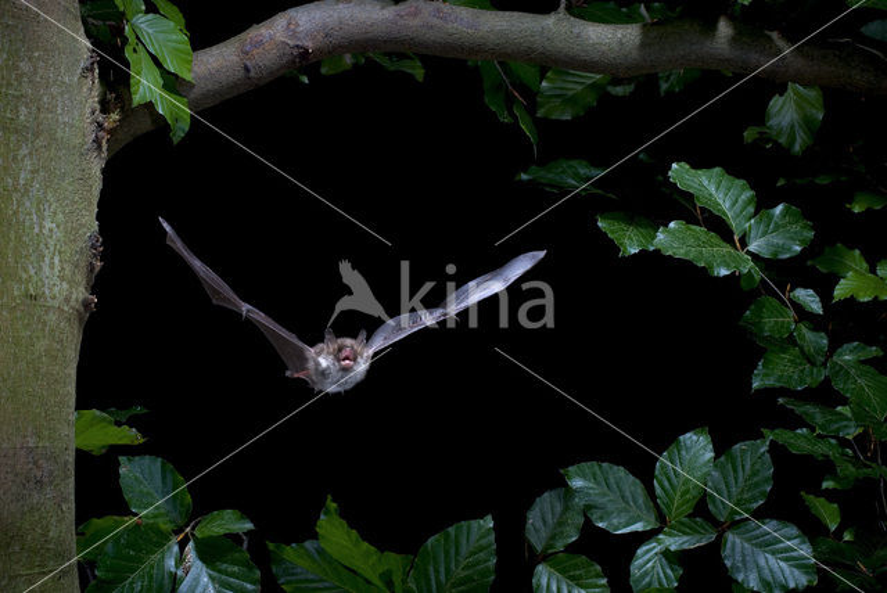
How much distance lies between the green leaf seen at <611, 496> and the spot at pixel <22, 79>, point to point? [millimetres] About 440 mm.
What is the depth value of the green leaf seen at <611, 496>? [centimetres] Estimated at 72.0 cm.
